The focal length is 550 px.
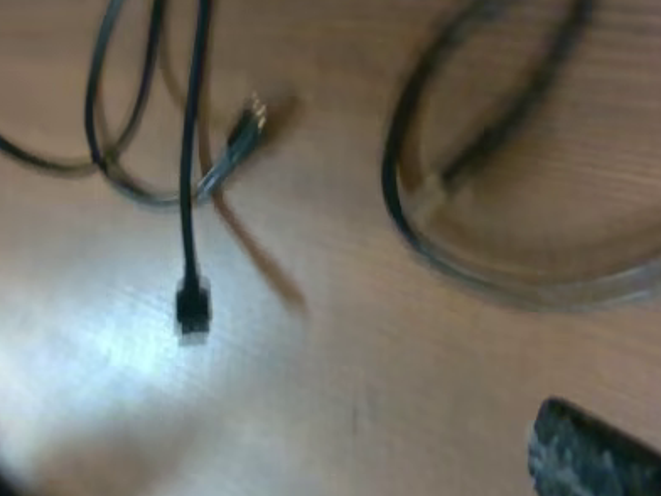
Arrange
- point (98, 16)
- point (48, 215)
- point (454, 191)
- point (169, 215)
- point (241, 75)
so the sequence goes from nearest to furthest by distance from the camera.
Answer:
point (454, 191)
point (241, 75)
point (169, 215)
point (98, 16)
point (48, 215)

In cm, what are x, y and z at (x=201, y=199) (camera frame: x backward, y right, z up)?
(-27.1, -6.5, 2.4)

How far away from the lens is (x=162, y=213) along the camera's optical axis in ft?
0.940

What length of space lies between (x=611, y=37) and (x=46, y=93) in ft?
1.062

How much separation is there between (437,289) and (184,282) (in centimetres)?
13.4

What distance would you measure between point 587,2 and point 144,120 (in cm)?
21.5

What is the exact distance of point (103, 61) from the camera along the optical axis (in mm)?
310

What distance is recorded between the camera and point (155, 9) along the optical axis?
285 mm

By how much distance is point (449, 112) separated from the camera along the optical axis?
20.5 cm

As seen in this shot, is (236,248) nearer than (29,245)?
Yes

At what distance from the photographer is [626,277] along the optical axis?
0.587ft

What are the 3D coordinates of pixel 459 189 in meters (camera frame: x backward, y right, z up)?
(-0.204, 0.046, 0.021)

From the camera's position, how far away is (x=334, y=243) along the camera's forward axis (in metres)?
0.232

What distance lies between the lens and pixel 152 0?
28.6 cm

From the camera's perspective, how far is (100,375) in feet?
1.050

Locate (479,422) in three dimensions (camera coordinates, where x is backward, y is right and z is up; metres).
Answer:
(-0.204, 0.052, -0.062)

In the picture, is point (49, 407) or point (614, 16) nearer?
point (614, 16)

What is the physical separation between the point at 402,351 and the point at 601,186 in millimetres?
90

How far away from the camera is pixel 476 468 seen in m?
0.204

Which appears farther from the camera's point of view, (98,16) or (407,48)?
(98,16)

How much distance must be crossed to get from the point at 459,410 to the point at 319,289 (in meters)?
0.072

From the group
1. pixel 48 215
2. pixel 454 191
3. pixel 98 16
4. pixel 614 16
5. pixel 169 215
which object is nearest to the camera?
pixel 614 16

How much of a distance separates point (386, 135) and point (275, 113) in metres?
0.057
